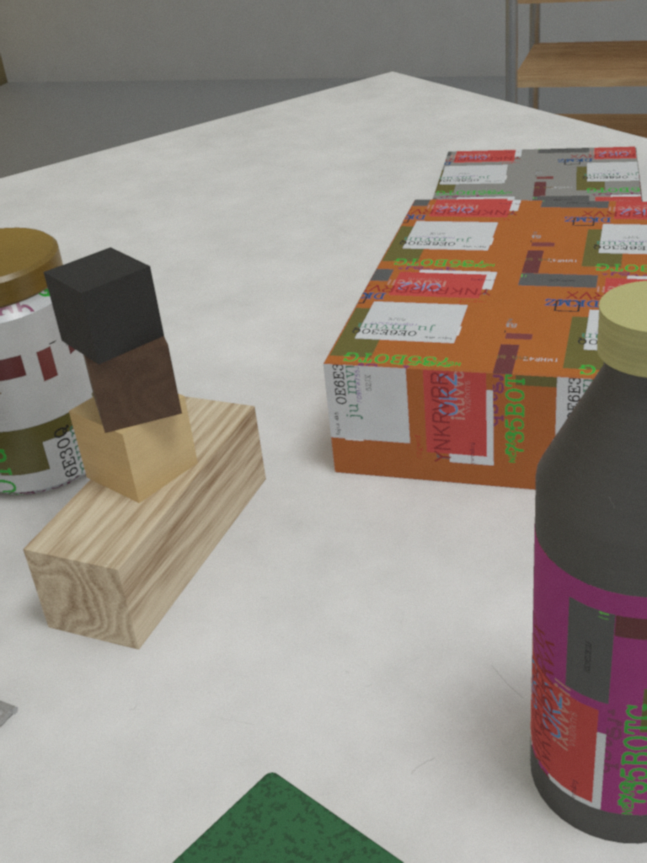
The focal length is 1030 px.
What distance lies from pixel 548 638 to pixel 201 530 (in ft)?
0.672

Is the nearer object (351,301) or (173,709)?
(173,709)

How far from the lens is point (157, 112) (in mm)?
3418

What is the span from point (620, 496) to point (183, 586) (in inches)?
9.69

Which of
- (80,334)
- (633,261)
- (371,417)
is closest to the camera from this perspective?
(80,334)

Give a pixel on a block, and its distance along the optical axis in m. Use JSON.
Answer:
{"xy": [134, 451], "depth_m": 0.439}

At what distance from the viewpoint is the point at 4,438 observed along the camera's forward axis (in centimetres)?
51.8

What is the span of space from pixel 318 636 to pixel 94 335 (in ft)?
0.508

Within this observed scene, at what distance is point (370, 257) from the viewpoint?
760 millimetres

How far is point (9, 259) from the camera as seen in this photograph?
0.498m

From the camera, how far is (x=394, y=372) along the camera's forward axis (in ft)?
1.606

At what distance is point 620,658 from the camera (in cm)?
29.6

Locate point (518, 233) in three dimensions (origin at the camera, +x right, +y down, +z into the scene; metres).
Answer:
(0.115, -0.117, 0.606)

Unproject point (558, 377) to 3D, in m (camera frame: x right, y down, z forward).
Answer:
(0.106, -0.024, 0.467)

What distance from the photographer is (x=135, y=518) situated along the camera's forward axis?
1.450ft

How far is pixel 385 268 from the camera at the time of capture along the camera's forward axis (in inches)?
22.92

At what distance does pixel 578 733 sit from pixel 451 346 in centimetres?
22.3

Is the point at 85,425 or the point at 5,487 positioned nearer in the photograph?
the point at 85,425
